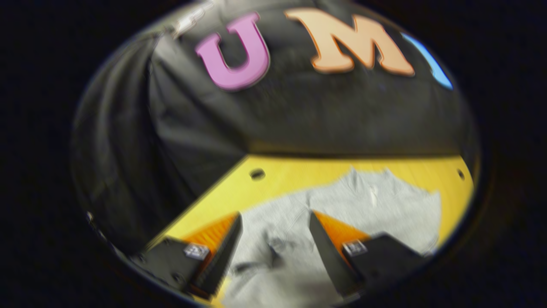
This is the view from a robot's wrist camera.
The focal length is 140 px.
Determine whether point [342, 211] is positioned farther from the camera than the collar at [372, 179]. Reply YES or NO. NO
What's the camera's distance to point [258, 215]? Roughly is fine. 12 inches
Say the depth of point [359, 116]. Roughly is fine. 13 inches
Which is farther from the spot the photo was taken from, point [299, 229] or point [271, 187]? point [271, 187]
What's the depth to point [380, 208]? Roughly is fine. 9 inches
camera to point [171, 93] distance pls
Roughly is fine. 16 inches
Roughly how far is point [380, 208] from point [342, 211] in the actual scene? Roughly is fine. 4 inches
